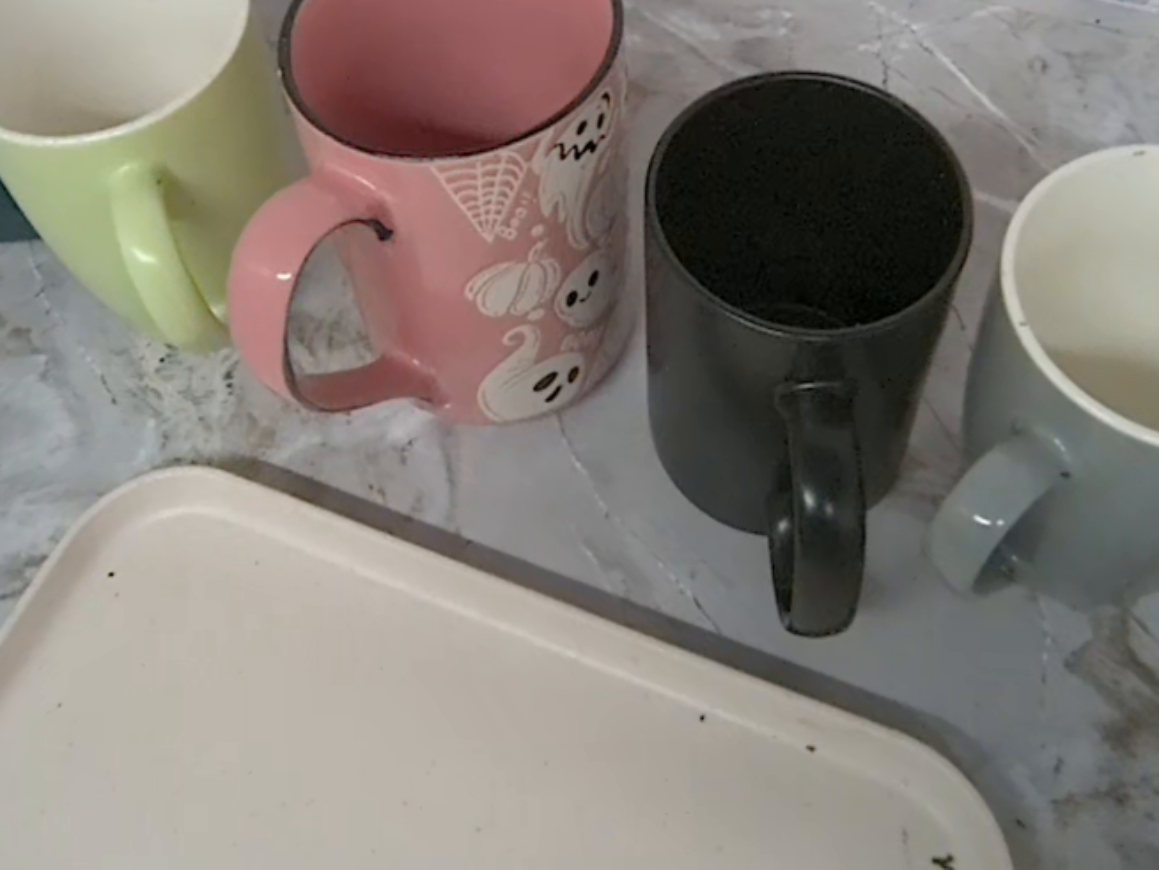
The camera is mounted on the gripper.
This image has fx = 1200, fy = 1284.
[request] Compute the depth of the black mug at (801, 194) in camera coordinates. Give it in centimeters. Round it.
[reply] The black mug at (801, 194) has a depth from the camera of 34 centimeters.
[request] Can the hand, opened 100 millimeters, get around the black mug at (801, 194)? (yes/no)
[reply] Yes.
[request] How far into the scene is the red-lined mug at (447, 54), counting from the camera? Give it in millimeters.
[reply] The red-lined mug at (447, 54) lies at roughly 344 millimeters from the camera.
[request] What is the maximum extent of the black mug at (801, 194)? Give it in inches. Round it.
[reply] The overall length of the black mug at (801, 194) works out to 5 inches.
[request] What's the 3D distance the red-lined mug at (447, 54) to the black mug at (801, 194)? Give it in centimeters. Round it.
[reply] The 3D distance between the red-lined mug at (447, 54) and the black mug at (801, 194) comes to 11 centimeters.
